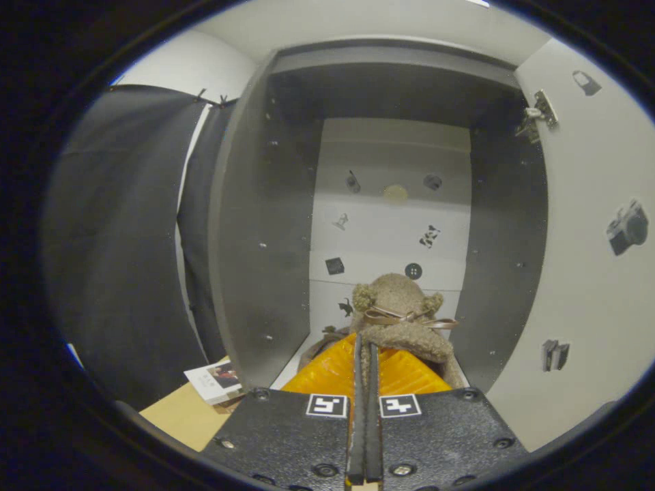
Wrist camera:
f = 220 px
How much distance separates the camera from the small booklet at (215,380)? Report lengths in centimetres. 46.0 centimetres
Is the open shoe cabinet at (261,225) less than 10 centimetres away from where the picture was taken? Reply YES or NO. NO
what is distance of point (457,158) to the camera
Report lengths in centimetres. 38.0 centimetres
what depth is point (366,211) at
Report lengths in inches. 17.7 inches
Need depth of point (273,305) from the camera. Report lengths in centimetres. 32.9 centimetres
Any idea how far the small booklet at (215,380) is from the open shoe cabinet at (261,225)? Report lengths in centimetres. 58.0 centimetres
